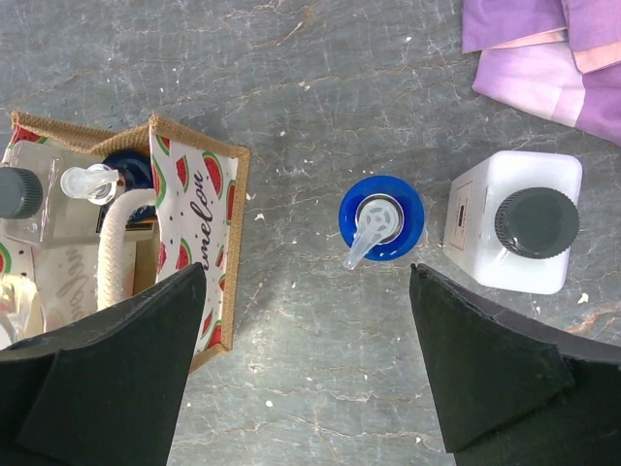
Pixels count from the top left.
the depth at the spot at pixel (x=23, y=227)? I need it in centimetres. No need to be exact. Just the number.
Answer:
27
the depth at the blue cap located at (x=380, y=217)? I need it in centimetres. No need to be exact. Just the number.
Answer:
20
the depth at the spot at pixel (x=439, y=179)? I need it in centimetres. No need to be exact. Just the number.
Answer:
36
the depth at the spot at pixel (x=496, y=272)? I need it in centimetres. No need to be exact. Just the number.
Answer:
20
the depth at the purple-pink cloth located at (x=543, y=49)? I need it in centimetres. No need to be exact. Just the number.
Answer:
32
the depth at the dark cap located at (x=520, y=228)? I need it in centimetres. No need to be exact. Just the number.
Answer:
18
